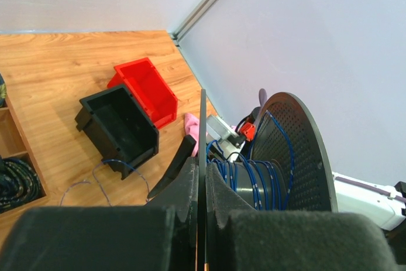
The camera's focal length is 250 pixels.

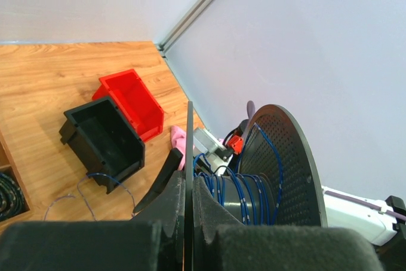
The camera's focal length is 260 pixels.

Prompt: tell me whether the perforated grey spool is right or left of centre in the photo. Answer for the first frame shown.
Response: right

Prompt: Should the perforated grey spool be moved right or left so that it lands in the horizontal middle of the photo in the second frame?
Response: left

